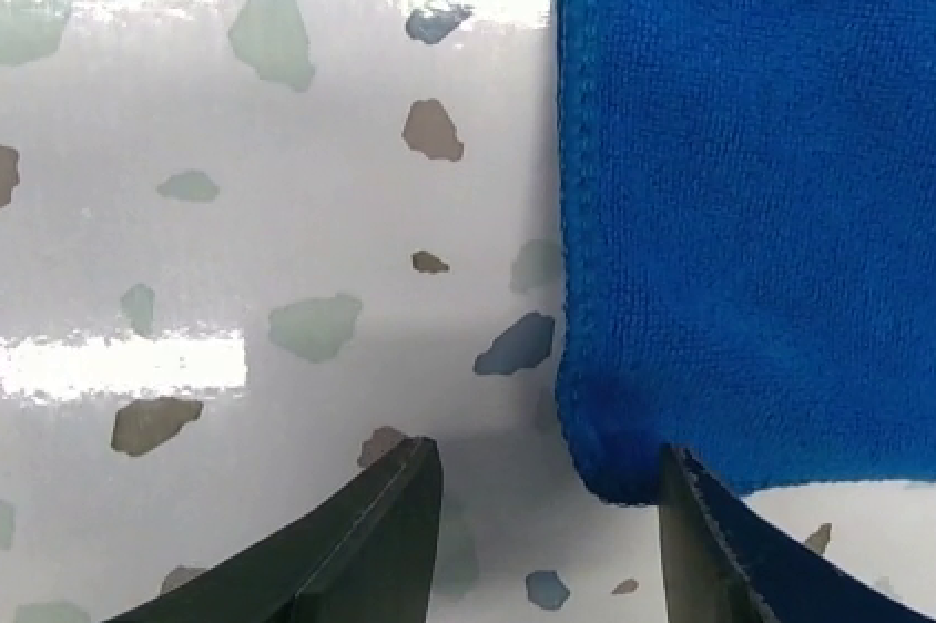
Forward distance along the gripper's axis, fingertips to the blue cloth at (926, 49)?
A. 5.6 centimetres B. 12.2 centimetres
=> A
How far to the left or right of where the gripper is pointing is the blue cloth at (926, 49)?
A. left by 6.8 centimetres B. right by 6.8 centimetres
=> B
